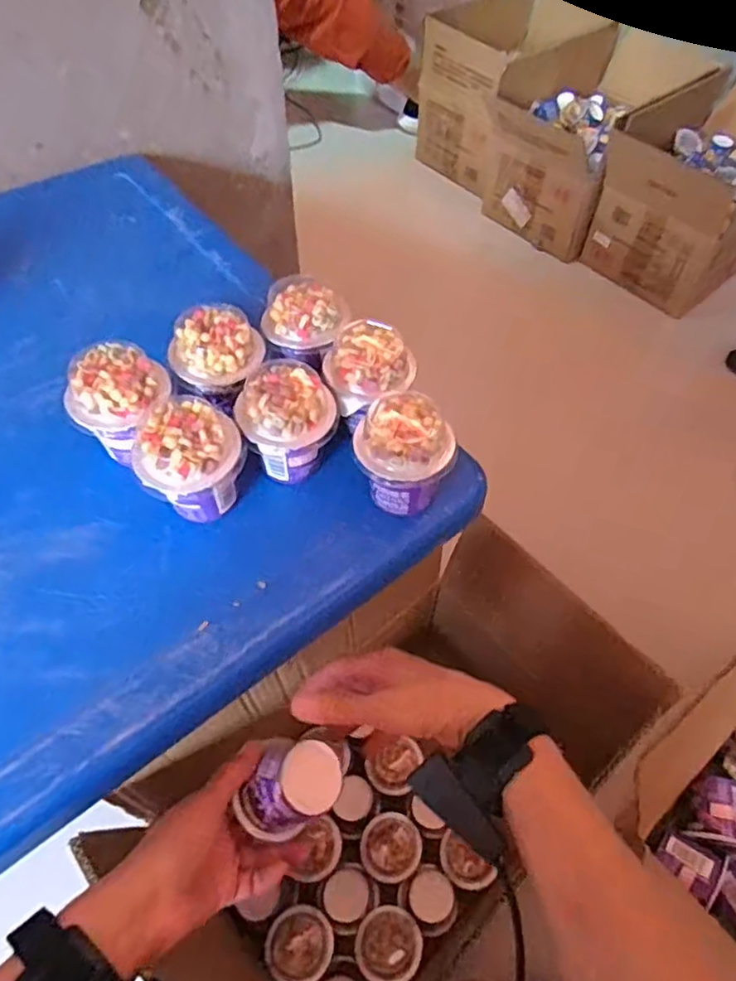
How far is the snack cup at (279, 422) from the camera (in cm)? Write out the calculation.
Edge pixels: (257, 368), (316, 467)
Real size ≈ 8.3 cm
Size in pixels = √((316 - 257)² + (467 - 368)²) = 115 px
Focal length ≈ 630 px
Distance = focal length · real size / size in pixels = 630 · 8.3 / 115 = 45.5 cm
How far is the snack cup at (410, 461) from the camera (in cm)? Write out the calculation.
Edge pixels: (403, 391), (402, 517)
Real size ≈ 8.9 cm
Size in pixels = √((403 - 402)² + (517 - 391)²) = 126 px
Distance = focal length · real size / size in pixels = 630 · 8.9 / 126 = 44.5 cm
